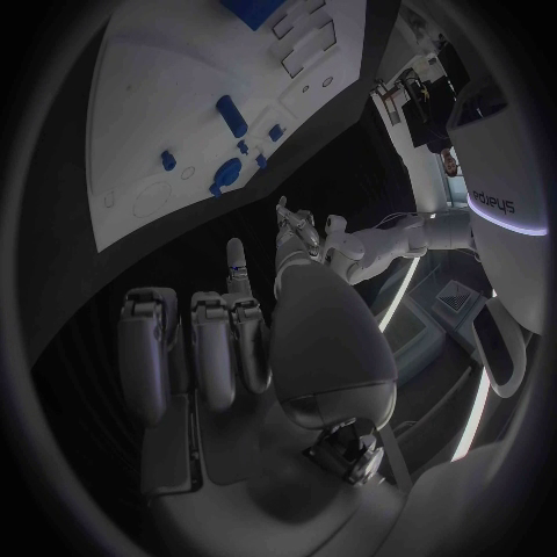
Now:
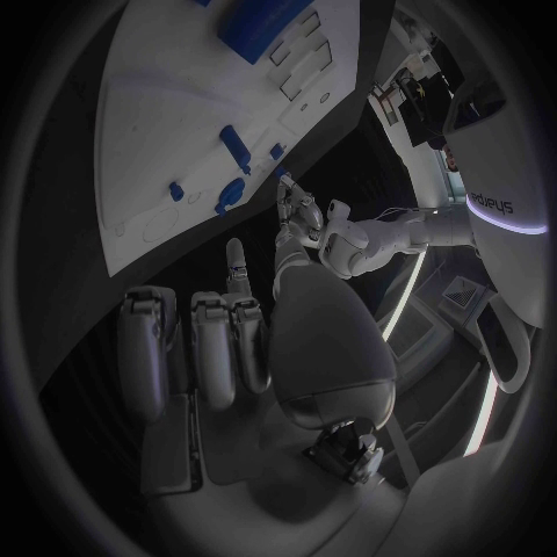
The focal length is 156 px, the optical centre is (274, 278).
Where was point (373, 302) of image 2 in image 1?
[366, 299]
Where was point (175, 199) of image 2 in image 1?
[167, 169]
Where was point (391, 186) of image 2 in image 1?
[390, 185]
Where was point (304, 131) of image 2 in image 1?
[305, 116]
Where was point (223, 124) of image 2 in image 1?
[220, 94]
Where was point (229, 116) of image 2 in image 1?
[227, 86]
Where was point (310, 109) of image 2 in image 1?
[312, 92]
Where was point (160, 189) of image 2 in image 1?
[152, 157]
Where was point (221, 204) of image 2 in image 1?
[216, 185]
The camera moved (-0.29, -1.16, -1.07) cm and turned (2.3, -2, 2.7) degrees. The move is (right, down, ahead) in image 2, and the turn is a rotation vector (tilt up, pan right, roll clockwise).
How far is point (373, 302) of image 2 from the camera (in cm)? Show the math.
Same point in image 1: (366, 299)
Lens distortion: too large to triangulate
Depth ~ 121.3 cm
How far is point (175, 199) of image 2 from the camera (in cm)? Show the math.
Same point in image 1: (167, 169)
Lens distortion: too large to triangulate
Depth ~ 13.5 cm
